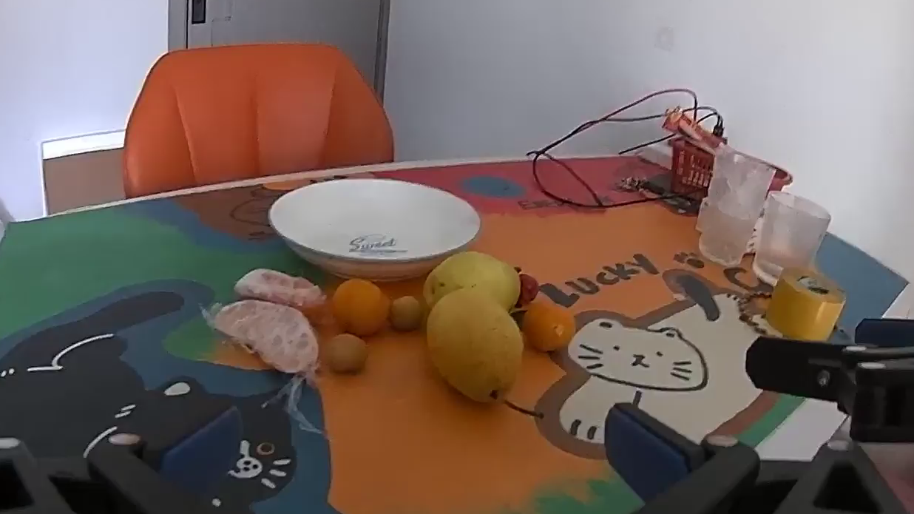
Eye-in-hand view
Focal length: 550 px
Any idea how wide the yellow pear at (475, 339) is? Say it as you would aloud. seventy-two millimetres
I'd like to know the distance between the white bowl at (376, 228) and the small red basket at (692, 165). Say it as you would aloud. five hundred sixty-six millimetres
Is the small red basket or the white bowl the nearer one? the white bowl
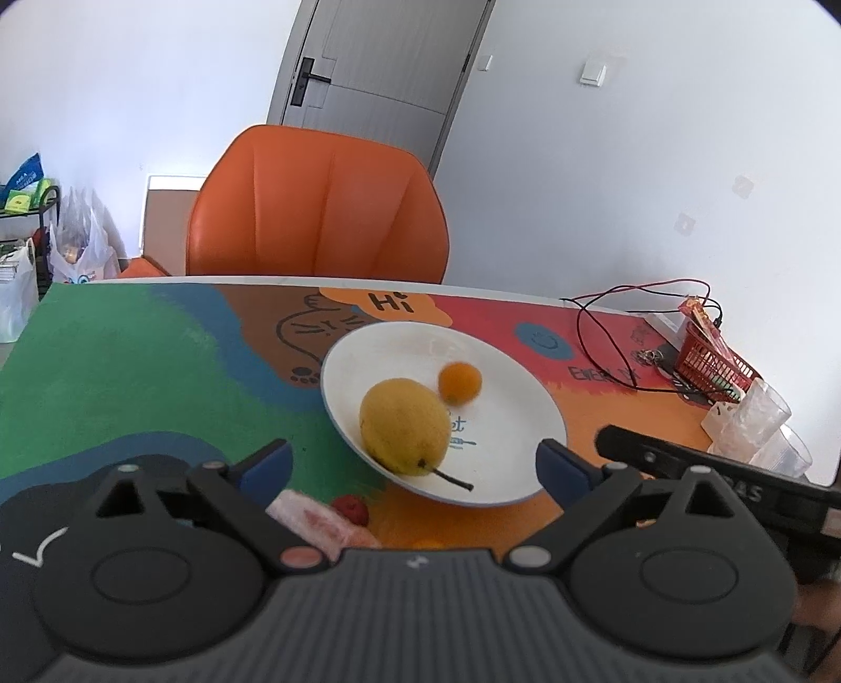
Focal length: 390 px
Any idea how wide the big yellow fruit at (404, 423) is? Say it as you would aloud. fifty-seven millimetres
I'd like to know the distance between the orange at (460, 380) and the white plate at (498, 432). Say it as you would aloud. fifty-seven millimetres
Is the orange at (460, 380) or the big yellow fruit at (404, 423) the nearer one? the big yellow fruit
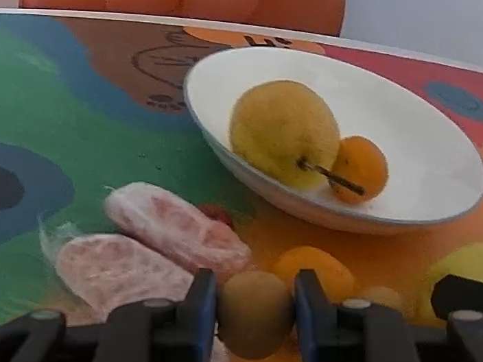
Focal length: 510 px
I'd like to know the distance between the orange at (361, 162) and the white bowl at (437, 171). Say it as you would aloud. eighty-nine millimetres
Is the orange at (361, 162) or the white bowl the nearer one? the orange
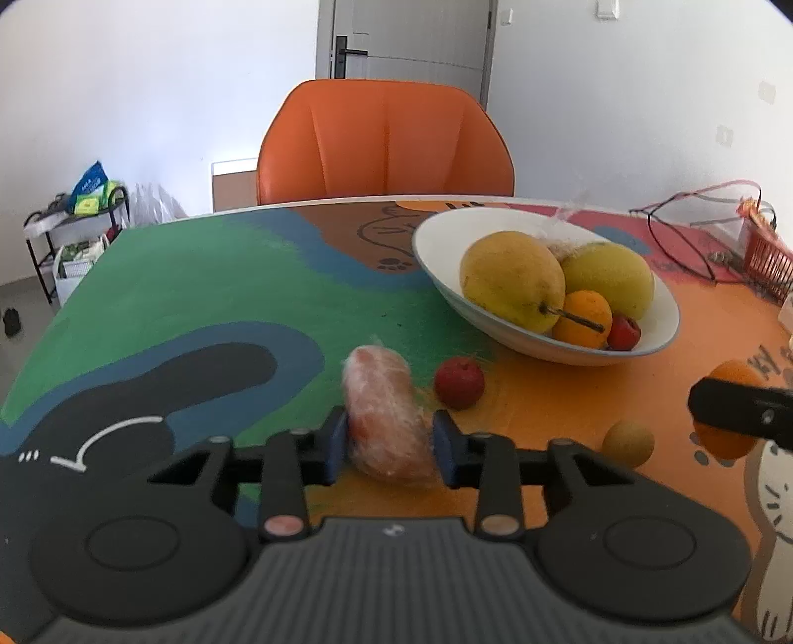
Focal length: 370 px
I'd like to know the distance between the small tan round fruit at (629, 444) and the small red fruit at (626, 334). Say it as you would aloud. eighty millimetres
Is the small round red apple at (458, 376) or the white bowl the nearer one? the small round red apple
